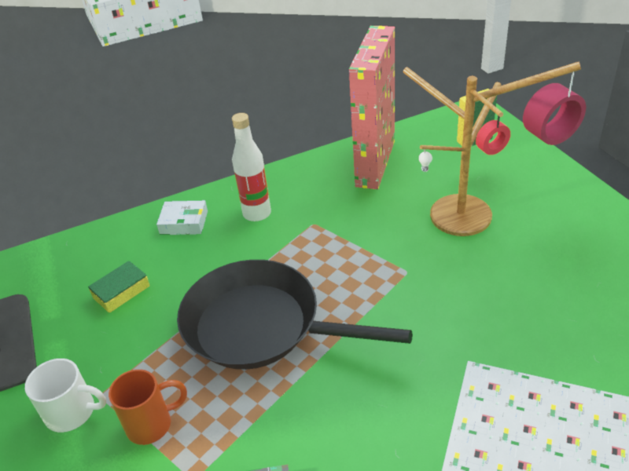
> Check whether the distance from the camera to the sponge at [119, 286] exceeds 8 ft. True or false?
false
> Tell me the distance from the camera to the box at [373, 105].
4.3 ft
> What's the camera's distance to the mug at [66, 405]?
3.3 ft
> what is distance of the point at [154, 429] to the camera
3.3 ft
